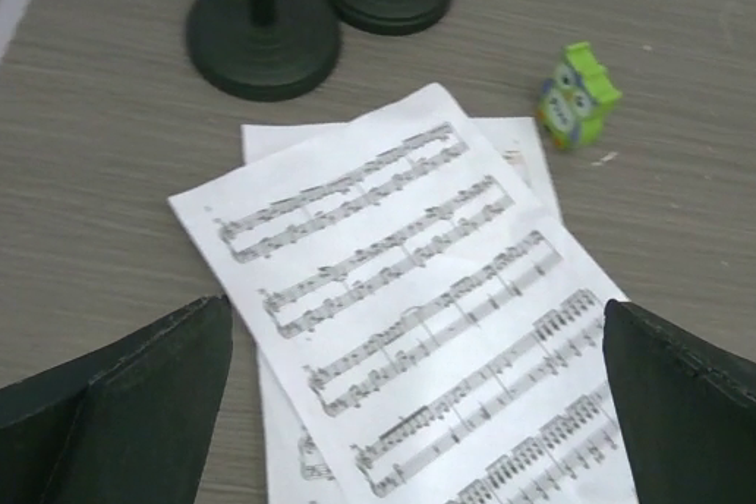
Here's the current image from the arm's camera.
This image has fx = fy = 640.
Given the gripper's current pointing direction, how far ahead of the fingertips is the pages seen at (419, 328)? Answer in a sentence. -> Ignoring sideways offset, the pages seen at (419, 328) is ahead of the fingertips along the gripper's axis by 12.8 cm.
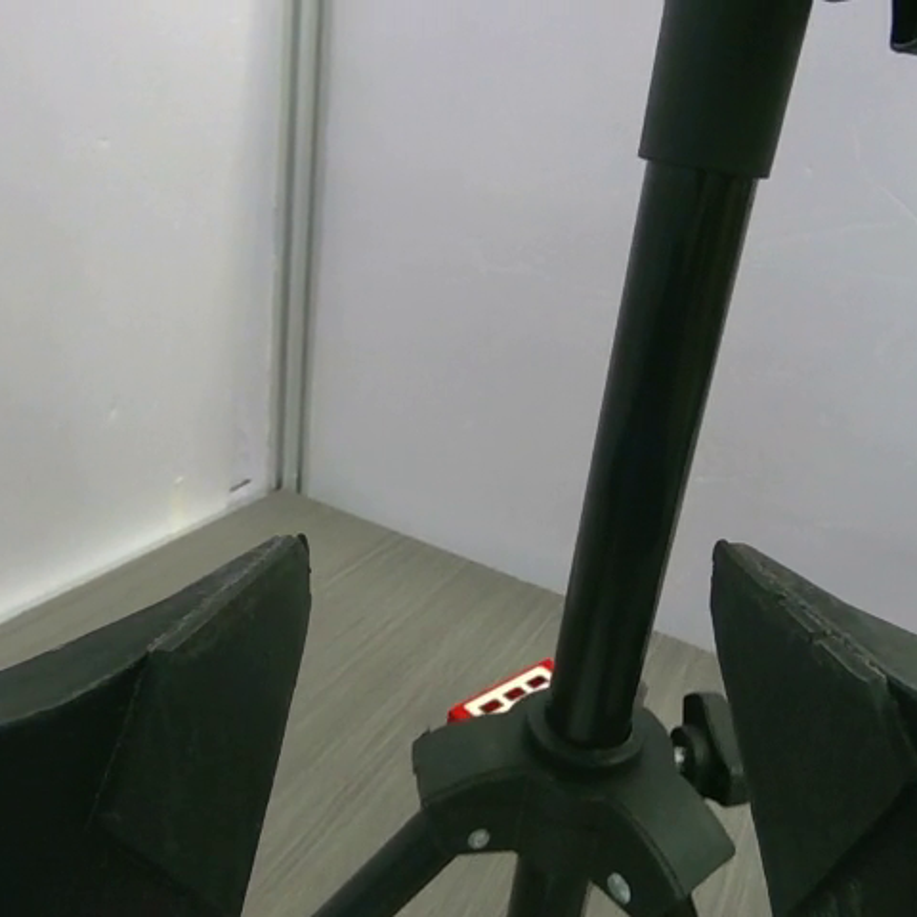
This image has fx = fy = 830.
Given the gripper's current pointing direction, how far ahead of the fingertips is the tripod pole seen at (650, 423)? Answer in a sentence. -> Ignoring sideways offset, the tripod pole seen at (650, 423) is ahead of the fingertips along the gripper's axis by 1.7 cm.
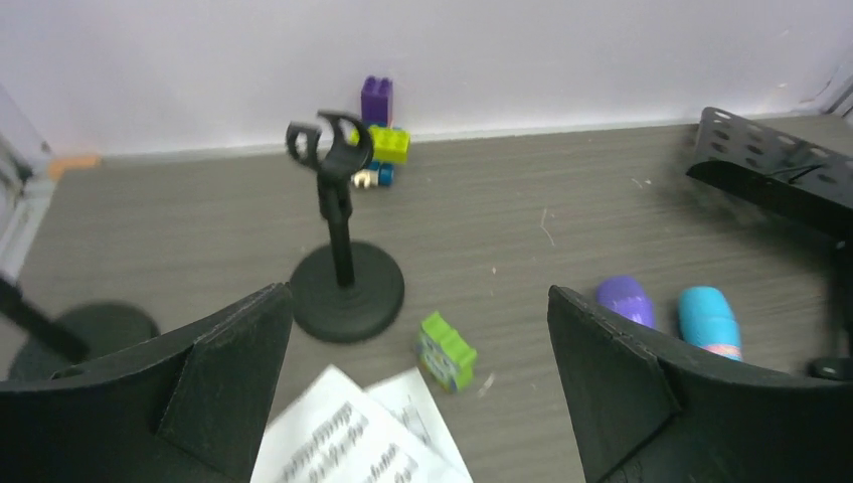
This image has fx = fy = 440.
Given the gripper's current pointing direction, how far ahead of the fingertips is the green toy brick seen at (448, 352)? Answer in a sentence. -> Ignoring sideways offset, the green toy brick seen at (448, 352) is ahead of the fingertips along the gripper's axis by 6.5 cm.
